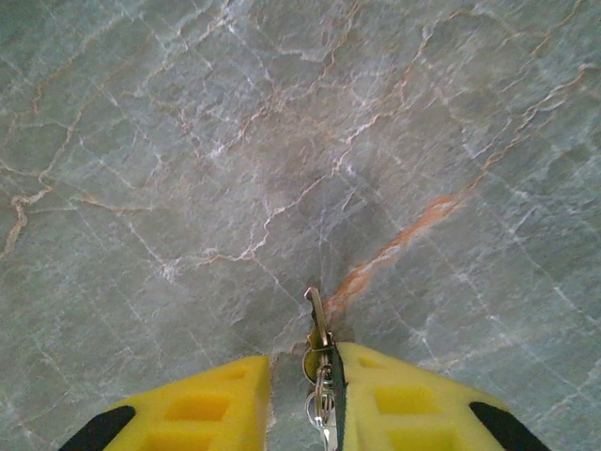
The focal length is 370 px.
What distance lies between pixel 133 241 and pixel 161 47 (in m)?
0.06

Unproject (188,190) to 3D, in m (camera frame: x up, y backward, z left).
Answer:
(0.011, -0.113, 0.033)

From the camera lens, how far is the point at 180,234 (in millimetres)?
114

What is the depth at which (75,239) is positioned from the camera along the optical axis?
0.12 metres

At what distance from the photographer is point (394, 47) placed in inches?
4.17

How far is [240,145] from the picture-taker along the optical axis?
0.11 meters

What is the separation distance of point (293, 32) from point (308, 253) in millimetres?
65

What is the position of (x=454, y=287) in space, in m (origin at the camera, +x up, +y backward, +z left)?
(-0.018, -0.108, -0.046)

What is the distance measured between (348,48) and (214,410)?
0.10 metres

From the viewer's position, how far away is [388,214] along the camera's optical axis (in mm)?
108

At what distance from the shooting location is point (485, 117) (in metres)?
0.10

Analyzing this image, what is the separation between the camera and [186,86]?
11.2 cm

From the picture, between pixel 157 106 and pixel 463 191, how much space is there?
95mm

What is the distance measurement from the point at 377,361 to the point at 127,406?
0.05 meters

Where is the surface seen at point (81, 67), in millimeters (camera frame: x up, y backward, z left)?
(50, -114, 67)

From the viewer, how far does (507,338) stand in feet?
0.35

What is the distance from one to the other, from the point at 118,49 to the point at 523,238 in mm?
134

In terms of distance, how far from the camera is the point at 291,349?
0.11 metres
